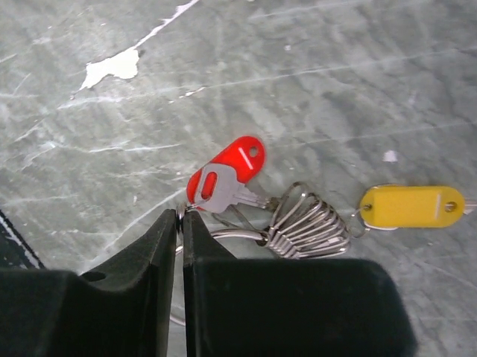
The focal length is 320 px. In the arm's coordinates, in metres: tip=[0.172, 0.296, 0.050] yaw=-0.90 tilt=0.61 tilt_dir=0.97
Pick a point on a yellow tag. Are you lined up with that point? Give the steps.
Yellow tag: pixel (397, 206)
Spot straight below the gripper: (194, 194)
Offset right in the image ≈ 0.104 m
Offset up in the image ≈ 0.001 m
Image right, in the arm's axes = (cos(yaw), sin(yaw)) = (cos(-0.90), sin(-0.90)) = (0.622, -0.783)
Image up, in the arm's axes = (-sin(yaw), cos(yaw)) = (0.783, 0.622)
Move = offset right × image right + offset up × image up = 0.104 × (0.622, -0.783) + 0.001 × (0.783, 0.622) = (0.065, -0.081) m
Target = tip + move = (0.172, 0.296) + (0.065, -0.081) = (0.237, 0.215) m
Distance to move = √(0.065² + (-0.081)²) = 0.104 m
Lined up (within 0.02 m)? 0.104 ≥ 0.02, so no
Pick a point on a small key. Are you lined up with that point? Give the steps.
Small key: pixel (230, 193)
Spot straight below the gripper: (194, 194)
Offset right in the image ≈ 0.020 m
Offset up in the image ≈ 0.002 m
Image right, in the arm's axes = (cos(yaw), sin(yaw)) = (cos(-0.90), sin(-0.90)) = (0.622, -0.783)
Image up, in the arm's axes = (-sin(yaw), cos(yaw)) = (0.783, 0.622)
Move = offset right × image right + offset up × image up = 0.020 × (0.622, -0.783) + 0.002 × (0.783, 0.622) = (0.014, -0.014) m
Target = tip + move = (0.172, 0.296) + (0.014, -0.014) = (0.186, 0.282) m
Distance to move = √(0.014² + (-0.014)²) = 0.01980 m
Lined up (within 0.02 m)? 0.01980 < 0.02, so yes
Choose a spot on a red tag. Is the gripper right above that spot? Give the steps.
Red tag: pixel (241, 155)
Spot straight below the gripper: (194, 194)
Offset right in the image ≈ 0.024 m
Offset up in the image ≈ 0.023 m
Image right, in the arm's axes = (cos(yaw), sin(yaw)) = (cos(-0.90), sin(-0.90)) = (0.622, -0.783)
Image up, in the arm's axes = (-sin(yaw), cos(yaw)) = (0.783, 0.622)
Move = offset right × image right + offset up × image up = 0.024 × (0.622, -0.783) + 0.023 × (0.783, 0.622) = (0.033, -0.004) m
Target = tip + move = (0.172, 0.296) + (0.033, -0.004) = (0.205, 0.292) m
Distance to move = √(0.033² + (-0.004)²) = 0.033 m
Lined up (within 0.02 m)? 0.033 ≥ 0.02, so no
